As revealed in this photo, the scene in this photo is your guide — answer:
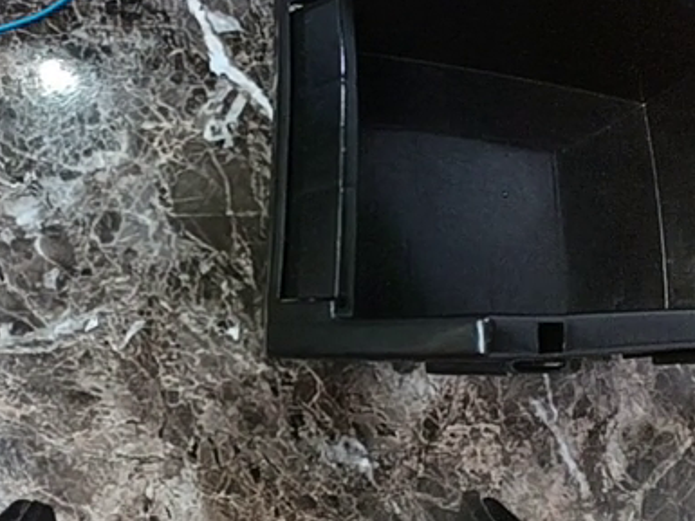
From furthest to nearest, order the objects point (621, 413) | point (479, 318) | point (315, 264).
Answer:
point (621, 413), point (315, 264), point (479, 318)

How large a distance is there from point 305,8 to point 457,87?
2.92 inches

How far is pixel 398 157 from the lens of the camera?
0.21 metres

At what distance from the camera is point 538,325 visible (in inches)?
5.15

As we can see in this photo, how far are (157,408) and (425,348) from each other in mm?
90

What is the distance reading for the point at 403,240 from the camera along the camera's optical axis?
0.21 m

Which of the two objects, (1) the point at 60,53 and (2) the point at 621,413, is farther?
(2) the point at 621,413

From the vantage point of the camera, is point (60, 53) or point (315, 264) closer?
point (315, 264)

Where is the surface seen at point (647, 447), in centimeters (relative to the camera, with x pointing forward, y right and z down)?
(22.7, 12.4, 7.6)

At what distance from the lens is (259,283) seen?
0.640 feet

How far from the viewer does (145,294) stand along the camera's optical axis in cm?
18.4

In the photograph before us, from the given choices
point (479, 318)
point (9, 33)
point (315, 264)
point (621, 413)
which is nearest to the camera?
point (479, 318)

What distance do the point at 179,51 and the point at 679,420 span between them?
24.7cm

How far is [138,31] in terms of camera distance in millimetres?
198

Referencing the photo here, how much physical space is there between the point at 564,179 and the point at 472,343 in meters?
0.13

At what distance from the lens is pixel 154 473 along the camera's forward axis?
0.577ft

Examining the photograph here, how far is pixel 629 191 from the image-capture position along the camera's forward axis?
239mm

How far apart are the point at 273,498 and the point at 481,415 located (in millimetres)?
76

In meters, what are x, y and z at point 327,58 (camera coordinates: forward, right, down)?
(0.168, -0.005, -0.057)

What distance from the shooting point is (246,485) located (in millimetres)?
183

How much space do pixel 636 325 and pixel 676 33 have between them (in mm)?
121

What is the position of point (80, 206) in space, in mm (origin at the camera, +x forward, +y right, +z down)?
(183, -84, -17)
